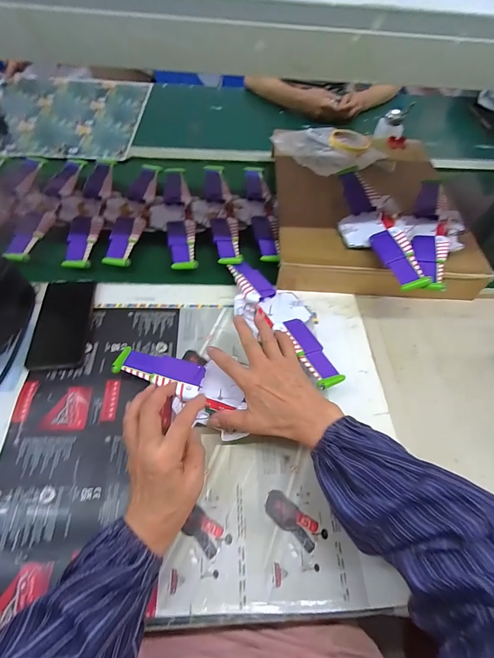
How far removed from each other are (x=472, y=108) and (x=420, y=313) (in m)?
0.869

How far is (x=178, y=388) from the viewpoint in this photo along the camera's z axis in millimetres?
426

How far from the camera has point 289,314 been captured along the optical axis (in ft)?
1.695

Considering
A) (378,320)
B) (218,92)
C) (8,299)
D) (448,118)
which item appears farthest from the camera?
(448,118)

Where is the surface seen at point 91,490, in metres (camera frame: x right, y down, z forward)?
(-0.178, 0.185, 0.379)

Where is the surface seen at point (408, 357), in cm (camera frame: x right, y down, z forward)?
(24.8, 4.4, 51.0)

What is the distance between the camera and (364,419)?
1.496 ft

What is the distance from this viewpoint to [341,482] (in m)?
0.322

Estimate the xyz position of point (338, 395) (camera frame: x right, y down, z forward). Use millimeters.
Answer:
(129, 94, 471)

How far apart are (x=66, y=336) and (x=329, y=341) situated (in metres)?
0.394

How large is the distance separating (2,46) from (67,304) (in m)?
0.995

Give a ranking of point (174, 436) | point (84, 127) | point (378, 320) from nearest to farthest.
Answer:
point (174, 436), point (378, 320), point (84, 127)

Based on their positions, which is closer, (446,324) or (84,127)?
(446,324)

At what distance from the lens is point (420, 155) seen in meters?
0.749

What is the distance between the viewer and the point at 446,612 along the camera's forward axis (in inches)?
9.82

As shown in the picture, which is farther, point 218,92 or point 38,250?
point 218,92

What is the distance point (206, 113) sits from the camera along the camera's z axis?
0.924m

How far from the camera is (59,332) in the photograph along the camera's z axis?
0.487 m

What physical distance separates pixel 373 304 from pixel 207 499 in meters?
0.397

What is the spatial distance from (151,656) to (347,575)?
0.737 feet

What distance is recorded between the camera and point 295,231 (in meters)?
0.569

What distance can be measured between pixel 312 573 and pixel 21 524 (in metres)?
0.314

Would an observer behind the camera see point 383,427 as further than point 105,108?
No
